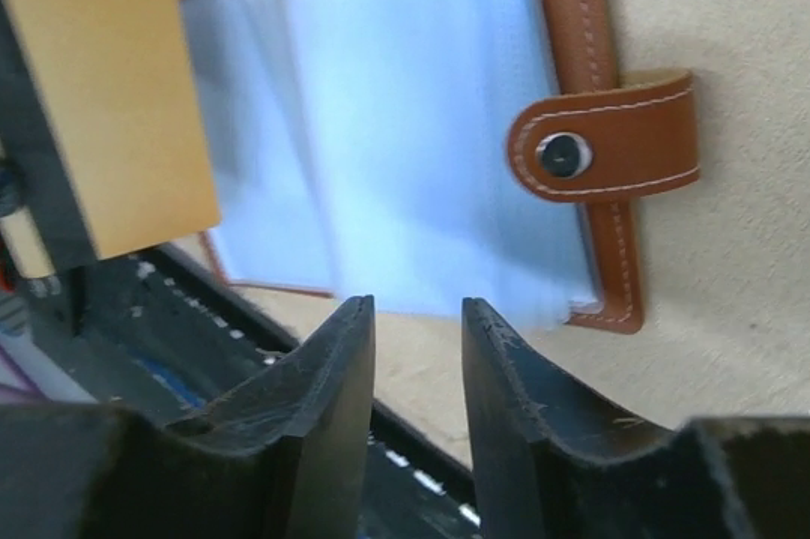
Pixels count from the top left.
Reading the image from left to right, which do you come to first, the dark round snap or the silvery-gold credit card located at (47, 20)? -> The silvery-gold credit card
Suppose something hits the silvery-gold credit card located at (47, 20) on the side next to the dark round snap. Does the silvery-gold credit card located at (47, 20) move right or left in the image? -> Left
